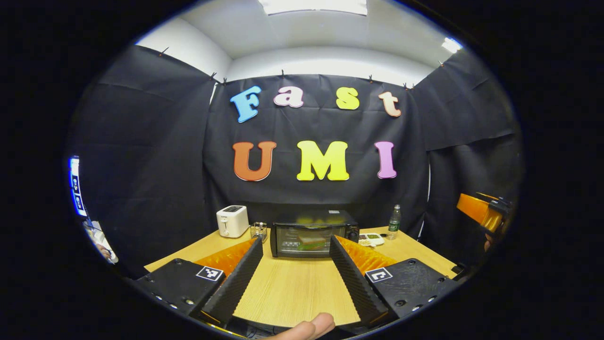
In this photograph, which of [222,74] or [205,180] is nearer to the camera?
[205,180]

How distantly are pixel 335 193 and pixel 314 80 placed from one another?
1.025 meters

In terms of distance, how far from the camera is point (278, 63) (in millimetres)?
1418

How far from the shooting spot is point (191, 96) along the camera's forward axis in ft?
2.446

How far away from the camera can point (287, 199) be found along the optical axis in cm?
94.9

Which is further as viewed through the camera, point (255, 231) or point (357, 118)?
point (357, 118)

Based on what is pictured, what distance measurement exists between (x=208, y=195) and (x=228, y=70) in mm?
1924

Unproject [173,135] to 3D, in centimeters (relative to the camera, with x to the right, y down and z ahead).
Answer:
(-79.6, -26.9, 67.3)

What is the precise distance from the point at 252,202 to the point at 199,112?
2.807 feet

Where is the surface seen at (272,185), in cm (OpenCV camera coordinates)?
(-18.0, 9.2, 96.2)

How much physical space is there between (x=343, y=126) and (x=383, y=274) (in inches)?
41.86

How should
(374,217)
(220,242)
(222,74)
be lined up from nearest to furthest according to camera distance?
1. (220,242)
2. (374,217)
3. (222,74)

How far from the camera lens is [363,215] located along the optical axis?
923 mm

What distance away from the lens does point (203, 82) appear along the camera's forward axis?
81.9 cm

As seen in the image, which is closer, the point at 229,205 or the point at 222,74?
the point at 229,205

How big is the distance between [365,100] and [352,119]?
0.247 meters

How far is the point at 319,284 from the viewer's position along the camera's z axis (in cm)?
35.6

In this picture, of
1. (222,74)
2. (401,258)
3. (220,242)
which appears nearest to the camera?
(401,258)

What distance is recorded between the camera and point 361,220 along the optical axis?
92.2 centimetres

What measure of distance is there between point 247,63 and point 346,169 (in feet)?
6.610

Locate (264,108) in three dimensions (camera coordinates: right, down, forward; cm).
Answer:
(-26.3, -54.0, 100.8)

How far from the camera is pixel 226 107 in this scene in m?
1.002

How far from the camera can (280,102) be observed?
3.313 ft
